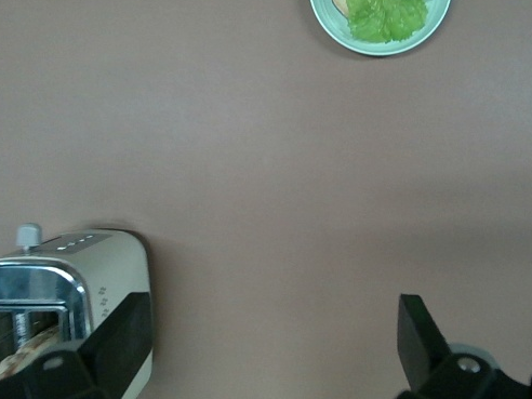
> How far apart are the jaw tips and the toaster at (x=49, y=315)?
Distance is 16.9 in.
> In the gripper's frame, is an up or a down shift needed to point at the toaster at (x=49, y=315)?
It's down in the gripper's frame.
